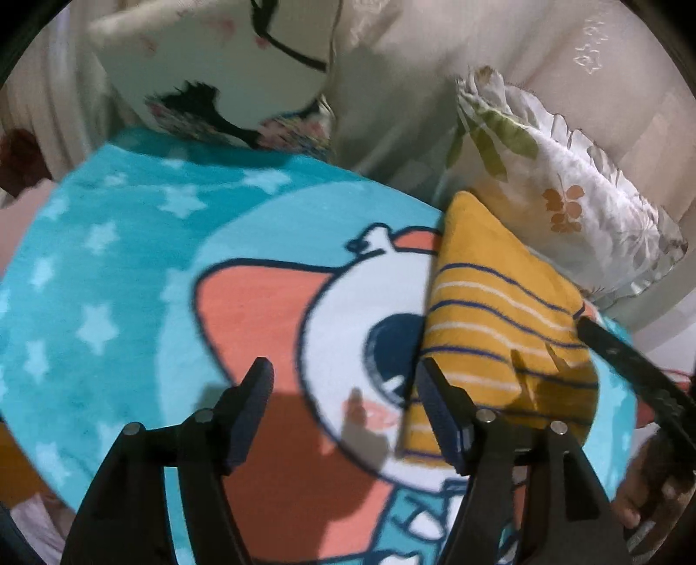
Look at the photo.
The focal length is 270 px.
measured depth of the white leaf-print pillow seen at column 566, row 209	9in
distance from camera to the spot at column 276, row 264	10in
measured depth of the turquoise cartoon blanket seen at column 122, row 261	8in
